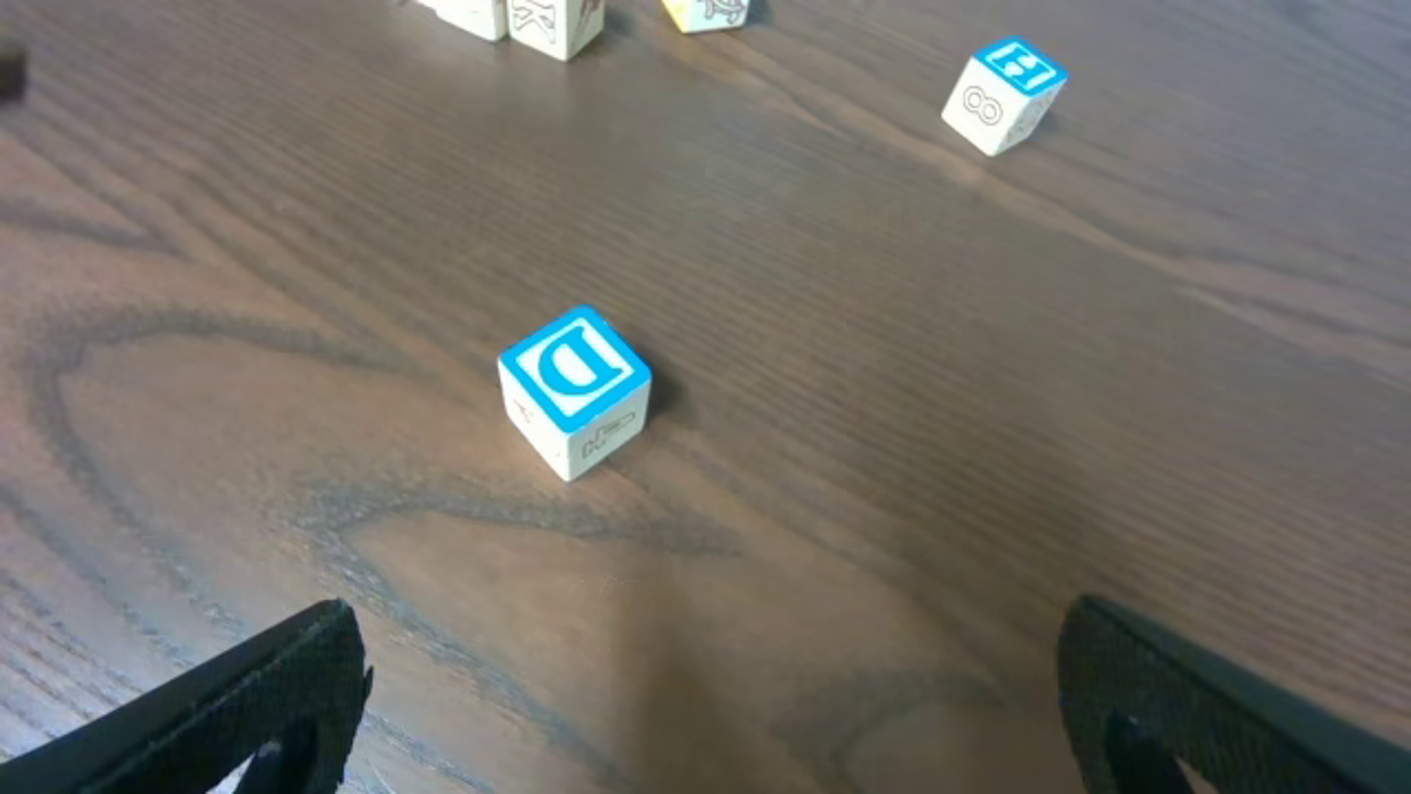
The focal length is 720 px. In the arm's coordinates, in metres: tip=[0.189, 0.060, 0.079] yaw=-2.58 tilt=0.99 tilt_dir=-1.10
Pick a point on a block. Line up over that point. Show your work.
Block: pixel (576, 378)
Spot straight below the gripper: (648, 737)
Error right in the image ~ -0.024 m
Error up in the image ~ 0.079 m
Image right, in the arm's axes = (cos(yaw), sin(yaw)) = (cos(-2.58), sin(-2.58)) = (-0.846, -0.533)
Image up, in the arm's axes = (-sin(yaw), cos(yaw)) = (0.533, -0.846)
Move = error right * image right + error up * image up = -0.024 * (-0.846, -0.533) + 0.079 * (0.533, -0.846) = (0.062, -0.054) m
Target = tip + move = (0.189, 0.060) + (0.062, -0.054) = (0.251, 0.006) m
Distance to move = sqrt(0.062**2 + (-0.054)**2) = 0.082 m
Lined up before the move (within 0.02 m)? 0.082 >= 0.02, so no
